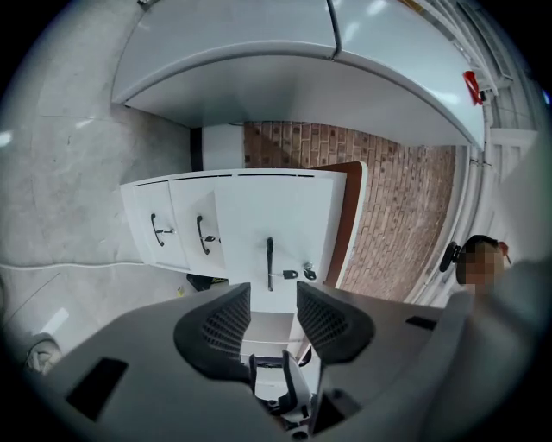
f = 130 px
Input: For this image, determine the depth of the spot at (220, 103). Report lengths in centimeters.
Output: 40.3 centimeters
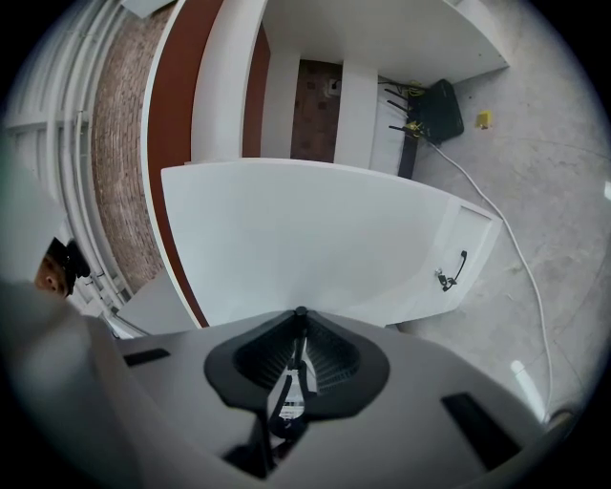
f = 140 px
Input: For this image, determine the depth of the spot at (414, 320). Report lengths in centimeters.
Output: 51.1 centimeters
